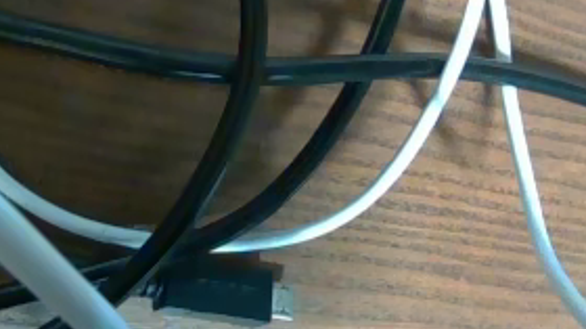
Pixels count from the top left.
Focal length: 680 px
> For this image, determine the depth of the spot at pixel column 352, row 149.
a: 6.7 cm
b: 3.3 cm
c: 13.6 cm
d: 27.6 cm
c
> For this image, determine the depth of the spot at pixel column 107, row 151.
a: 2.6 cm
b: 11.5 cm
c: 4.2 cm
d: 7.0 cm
b
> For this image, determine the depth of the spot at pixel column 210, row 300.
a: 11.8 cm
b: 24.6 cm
a
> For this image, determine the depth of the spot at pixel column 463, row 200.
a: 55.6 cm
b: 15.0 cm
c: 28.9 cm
b
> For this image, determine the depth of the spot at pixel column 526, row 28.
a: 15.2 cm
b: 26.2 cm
a
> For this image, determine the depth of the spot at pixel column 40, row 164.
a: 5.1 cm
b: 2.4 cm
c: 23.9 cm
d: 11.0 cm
d
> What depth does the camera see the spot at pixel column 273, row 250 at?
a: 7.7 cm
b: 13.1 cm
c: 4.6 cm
b
